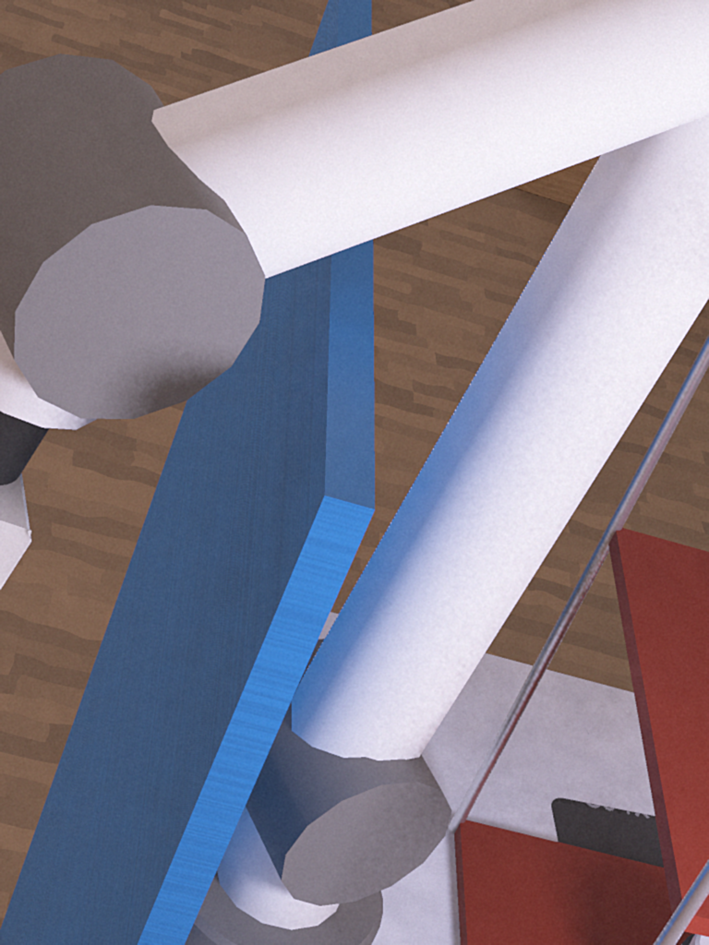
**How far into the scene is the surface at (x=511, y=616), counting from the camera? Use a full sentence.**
The surface at (x=511, y=616) is at a depth of 2.79 m.

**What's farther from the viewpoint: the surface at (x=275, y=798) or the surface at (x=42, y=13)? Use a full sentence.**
For the surface at (x=275, y=798) versus the surface at (x=42, y=13), the deeper object is the surface at (x=42, y=13).

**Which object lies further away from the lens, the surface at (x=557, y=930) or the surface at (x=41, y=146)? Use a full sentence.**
Given the surface at (x=557, y=930) and the surface at (x=41, y=146), the farther one from the lens is the surface at (x=557, y=930).

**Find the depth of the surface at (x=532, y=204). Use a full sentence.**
The surface at (x=532, y=204) appears at a camera distance of 3.88 m.

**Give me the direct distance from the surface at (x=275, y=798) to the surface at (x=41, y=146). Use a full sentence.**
The surface at (x=275, y=798) and the surface at (x=41, y=146) are 0.44 m apart.

